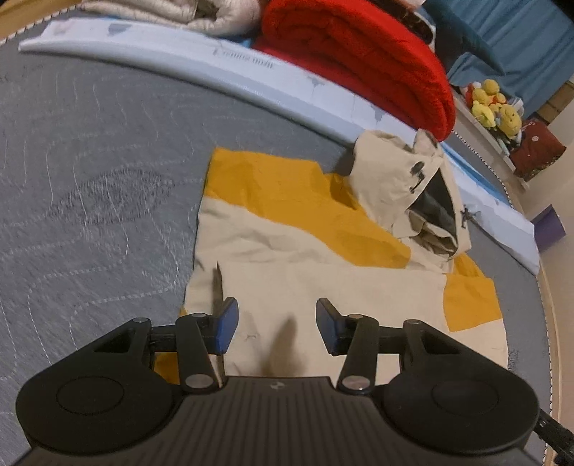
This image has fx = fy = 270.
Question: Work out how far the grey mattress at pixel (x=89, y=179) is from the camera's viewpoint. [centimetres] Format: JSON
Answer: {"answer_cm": 23.2}

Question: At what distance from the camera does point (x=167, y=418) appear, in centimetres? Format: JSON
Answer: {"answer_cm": 4.5}

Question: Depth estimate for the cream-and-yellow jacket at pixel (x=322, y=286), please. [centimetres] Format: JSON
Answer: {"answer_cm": 25.3}

